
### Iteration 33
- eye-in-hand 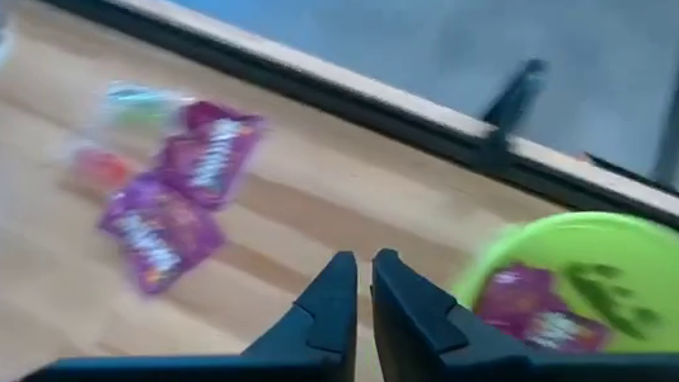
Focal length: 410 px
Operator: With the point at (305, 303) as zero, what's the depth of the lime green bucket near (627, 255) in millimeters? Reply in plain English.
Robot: The lime green bucket near (627, 255) sits 146 mm further back.
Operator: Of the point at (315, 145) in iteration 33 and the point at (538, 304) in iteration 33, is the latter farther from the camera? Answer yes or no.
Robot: No.
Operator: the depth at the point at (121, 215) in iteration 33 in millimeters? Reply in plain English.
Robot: It's about 297 mm away.

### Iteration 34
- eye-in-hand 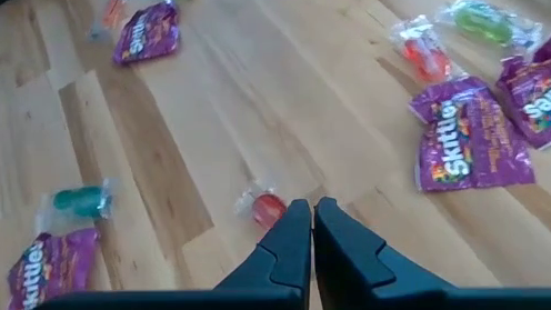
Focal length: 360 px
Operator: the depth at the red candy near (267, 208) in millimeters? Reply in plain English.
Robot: About 262 mm.

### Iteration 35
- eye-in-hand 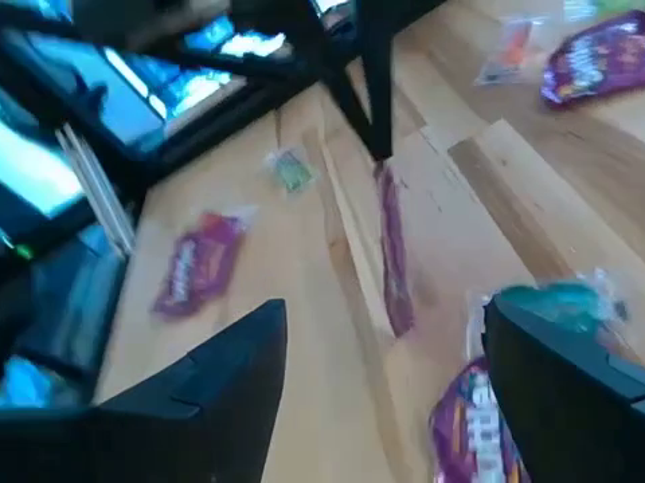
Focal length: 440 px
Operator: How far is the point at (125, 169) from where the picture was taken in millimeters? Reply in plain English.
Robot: Looks like 527 mm.
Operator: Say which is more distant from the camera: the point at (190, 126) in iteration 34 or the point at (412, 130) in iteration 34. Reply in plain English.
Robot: The point at (190, 126) in iteration 34 is further away.
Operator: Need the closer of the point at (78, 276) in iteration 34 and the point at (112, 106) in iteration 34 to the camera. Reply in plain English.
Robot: The point at (78, 276) in iteration 34, I think.

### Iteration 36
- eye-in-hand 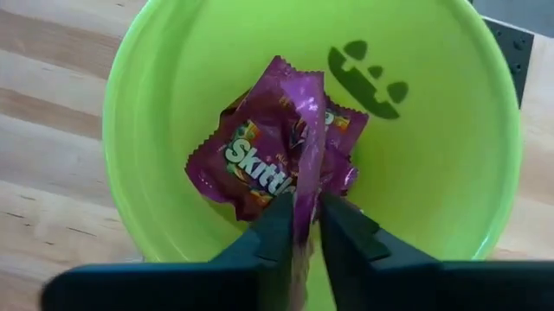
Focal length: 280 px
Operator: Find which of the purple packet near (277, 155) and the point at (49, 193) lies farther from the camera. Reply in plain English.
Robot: The point at (49, 193) lies farther out.
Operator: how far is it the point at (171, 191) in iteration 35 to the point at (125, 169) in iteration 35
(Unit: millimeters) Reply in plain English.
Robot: Close to 64 mm.
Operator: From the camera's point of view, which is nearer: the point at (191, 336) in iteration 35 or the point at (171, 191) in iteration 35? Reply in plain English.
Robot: The point at (191, 336) in iteration 35 is closest.
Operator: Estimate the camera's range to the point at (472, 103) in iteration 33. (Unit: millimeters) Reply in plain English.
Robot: Somewhere near 1278 mm.
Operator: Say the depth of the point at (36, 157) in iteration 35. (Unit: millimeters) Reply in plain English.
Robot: Estimated at 2404 mm.
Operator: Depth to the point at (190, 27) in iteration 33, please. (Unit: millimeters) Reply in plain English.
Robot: Roughly 343 mm from the viewpoint.
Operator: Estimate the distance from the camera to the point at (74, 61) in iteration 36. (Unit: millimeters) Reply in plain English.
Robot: It's 203 mm away.
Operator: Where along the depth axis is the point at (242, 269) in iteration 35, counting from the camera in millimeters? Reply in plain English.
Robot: 348 mm or so.
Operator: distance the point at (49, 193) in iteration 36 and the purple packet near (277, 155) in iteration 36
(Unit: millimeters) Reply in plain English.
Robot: Around 177 mm.
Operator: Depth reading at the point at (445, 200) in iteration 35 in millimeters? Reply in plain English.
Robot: The camera is 278 mm from the point at (445, 200) in iteration 35.
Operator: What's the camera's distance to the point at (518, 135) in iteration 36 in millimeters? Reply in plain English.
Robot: Looks like 105 mm.
